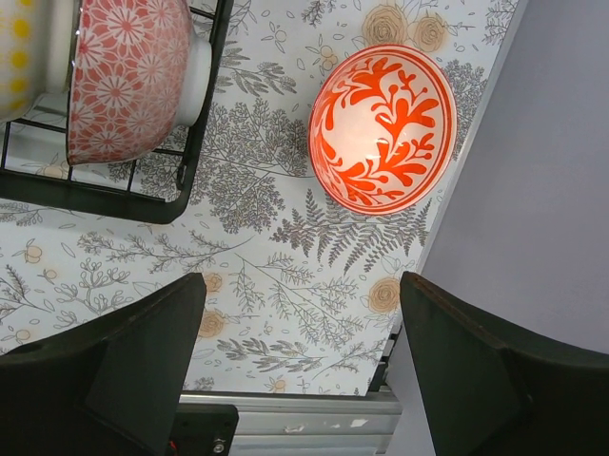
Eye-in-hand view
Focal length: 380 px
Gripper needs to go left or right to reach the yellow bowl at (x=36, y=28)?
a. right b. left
b.
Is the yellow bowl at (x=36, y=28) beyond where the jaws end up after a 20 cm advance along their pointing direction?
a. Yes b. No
b.
